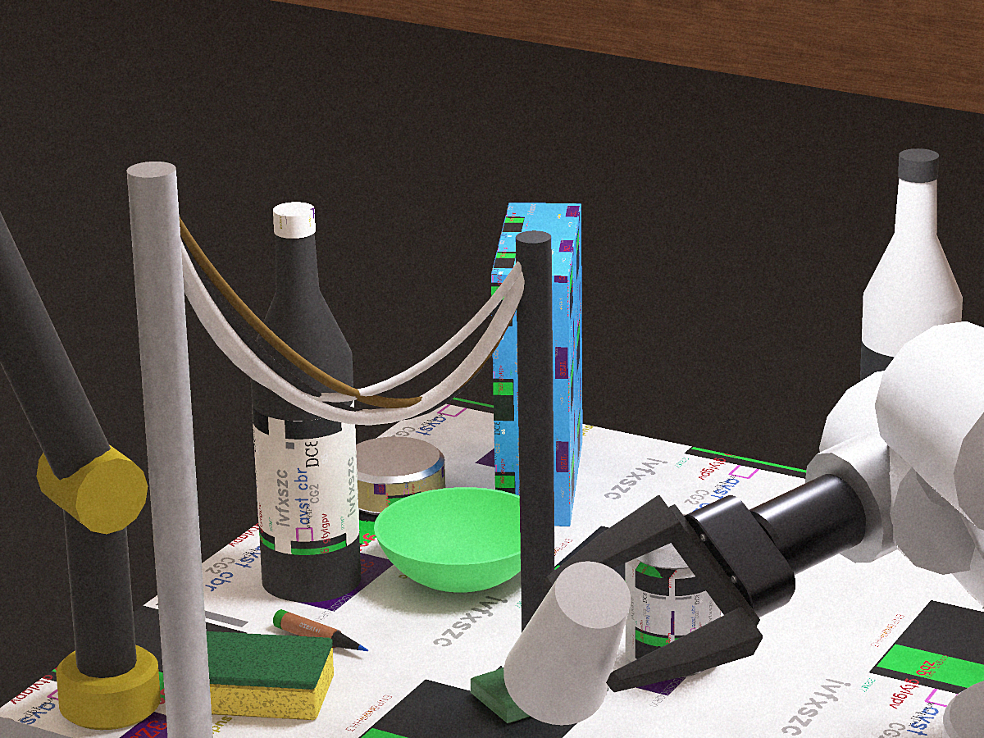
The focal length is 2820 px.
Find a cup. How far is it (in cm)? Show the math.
Position in the image: (569, 645)
Edges: (524, 629), (615, 654)
Span in the image = √((615 − 524)² + (654 − 629)²) = 94 px
True span ≈ 5.9 cm
Depth = focal length × true span / span in the image = 2820 × 5.9 / 94 = 177.0 cm
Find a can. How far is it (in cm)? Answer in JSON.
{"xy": [396, 471], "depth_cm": 225.1}
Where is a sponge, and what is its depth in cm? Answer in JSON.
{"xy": [268, 674], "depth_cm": 195.8}
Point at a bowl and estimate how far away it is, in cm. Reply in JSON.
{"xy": [453, 537], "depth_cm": 219.5}
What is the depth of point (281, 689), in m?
1.953
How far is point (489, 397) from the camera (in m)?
4.514
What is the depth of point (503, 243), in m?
2.212
